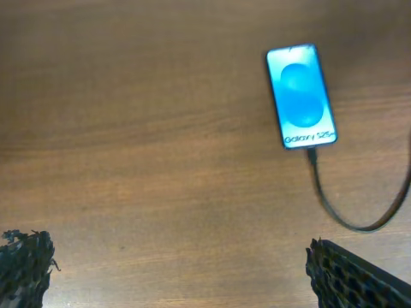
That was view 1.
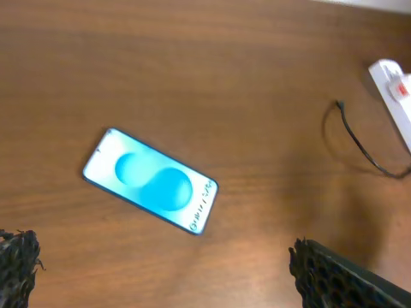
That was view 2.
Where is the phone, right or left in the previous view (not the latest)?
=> right
